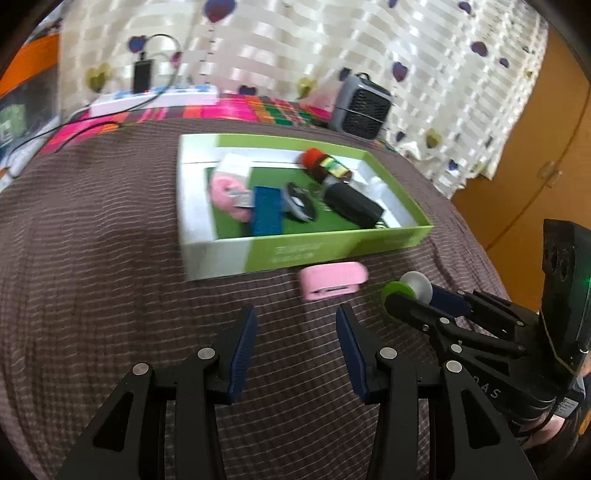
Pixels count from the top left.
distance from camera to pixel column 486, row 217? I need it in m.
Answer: Pixel column 486, row 217 sits about 0.740m away.
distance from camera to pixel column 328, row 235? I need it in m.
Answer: Pixel column 328, row 235 sits about 0.150m away.
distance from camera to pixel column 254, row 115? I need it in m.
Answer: Pixel column 254, row 115 sits about 0.352m away.
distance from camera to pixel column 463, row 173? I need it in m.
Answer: Pixel column 463, row 173 sits about 0.722m away.
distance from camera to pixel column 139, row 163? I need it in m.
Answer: Pixel column 139, row 163 sits about 0.187m away.
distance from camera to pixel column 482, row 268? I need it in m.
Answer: Pixel column 482, row 268 sits about 0.287m away.
